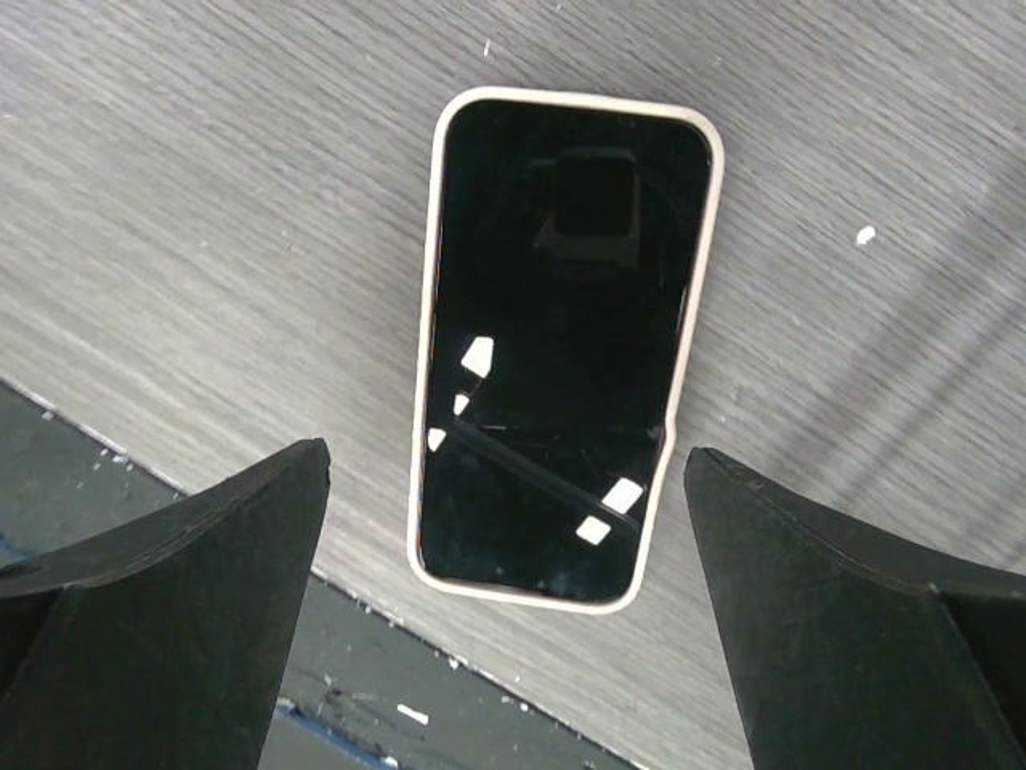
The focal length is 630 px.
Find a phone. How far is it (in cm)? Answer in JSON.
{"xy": [571, 204], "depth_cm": 16.9}
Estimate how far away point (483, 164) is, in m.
0.17
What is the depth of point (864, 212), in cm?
16.7
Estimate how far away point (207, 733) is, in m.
0.09
